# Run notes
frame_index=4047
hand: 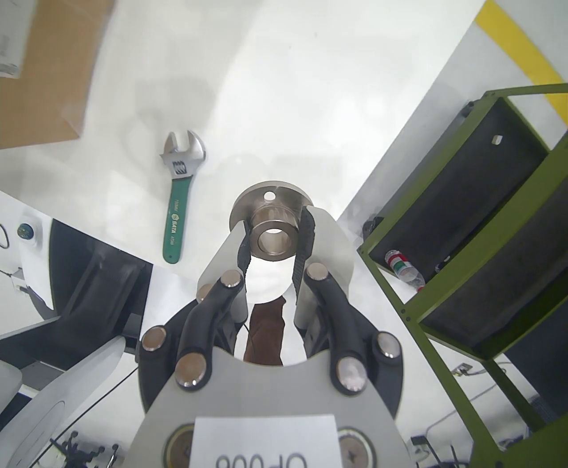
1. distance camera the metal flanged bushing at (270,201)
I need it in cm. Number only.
13.0
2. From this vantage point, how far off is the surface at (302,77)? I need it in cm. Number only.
18.1
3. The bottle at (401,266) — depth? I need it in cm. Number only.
73.3
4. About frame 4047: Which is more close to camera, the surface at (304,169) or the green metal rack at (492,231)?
surface at (304,169)
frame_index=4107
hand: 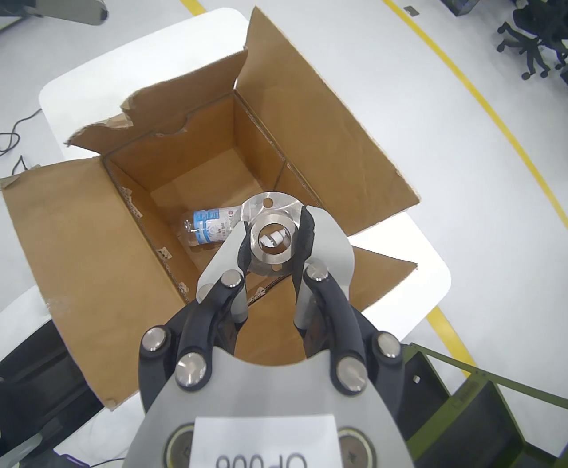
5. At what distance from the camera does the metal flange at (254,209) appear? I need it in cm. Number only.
13.1
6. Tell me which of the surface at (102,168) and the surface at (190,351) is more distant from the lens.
surface at (102,168)
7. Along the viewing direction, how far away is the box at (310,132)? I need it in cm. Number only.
27.4
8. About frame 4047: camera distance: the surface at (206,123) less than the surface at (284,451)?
No.
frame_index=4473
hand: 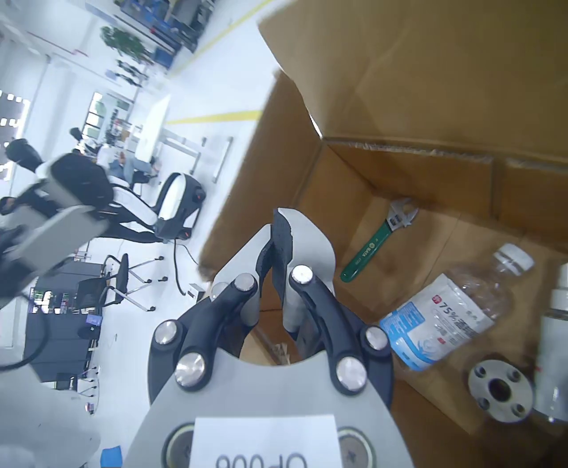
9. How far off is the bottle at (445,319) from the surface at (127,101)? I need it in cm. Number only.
662.6
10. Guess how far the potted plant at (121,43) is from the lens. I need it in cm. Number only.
411.2
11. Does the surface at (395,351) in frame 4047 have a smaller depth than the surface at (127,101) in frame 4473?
Yes.
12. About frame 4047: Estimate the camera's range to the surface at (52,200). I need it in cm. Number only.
24.1
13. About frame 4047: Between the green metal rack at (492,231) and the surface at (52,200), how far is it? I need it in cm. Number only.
75.1
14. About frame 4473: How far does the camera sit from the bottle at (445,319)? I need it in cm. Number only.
19.1
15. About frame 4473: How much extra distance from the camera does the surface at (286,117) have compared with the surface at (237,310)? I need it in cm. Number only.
9.3
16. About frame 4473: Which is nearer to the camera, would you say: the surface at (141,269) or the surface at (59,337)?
surface at (141,269)
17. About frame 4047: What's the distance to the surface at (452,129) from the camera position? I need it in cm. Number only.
67.9
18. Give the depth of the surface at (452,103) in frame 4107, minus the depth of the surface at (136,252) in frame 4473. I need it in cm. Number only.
-180.8
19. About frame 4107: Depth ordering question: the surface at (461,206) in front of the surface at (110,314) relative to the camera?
No.
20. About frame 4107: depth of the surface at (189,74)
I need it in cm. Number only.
22.6
